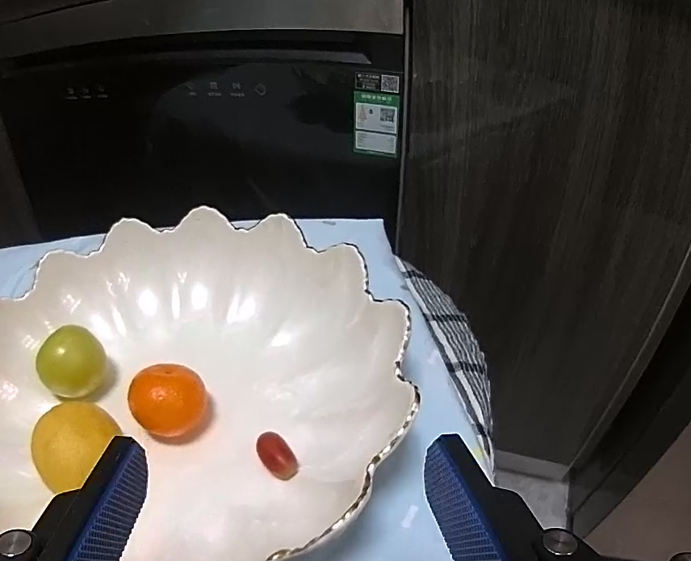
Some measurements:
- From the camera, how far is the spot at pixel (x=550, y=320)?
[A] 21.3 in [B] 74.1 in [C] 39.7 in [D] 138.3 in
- [A] 21.3 in
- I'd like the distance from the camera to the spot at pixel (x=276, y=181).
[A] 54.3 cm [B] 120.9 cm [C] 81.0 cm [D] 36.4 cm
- [A] 54.3 cm
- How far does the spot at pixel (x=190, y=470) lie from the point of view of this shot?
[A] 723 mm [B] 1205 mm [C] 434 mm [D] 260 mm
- [D] 260 mm
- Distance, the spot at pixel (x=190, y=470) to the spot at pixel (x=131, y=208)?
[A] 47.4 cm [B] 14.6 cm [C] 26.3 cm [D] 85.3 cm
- [A] 47.4 cm
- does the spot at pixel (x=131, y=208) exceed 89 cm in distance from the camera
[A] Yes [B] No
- [B] No
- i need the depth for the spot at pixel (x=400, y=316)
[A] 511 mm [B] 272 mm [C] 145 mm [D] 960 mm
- [B] 272 mm
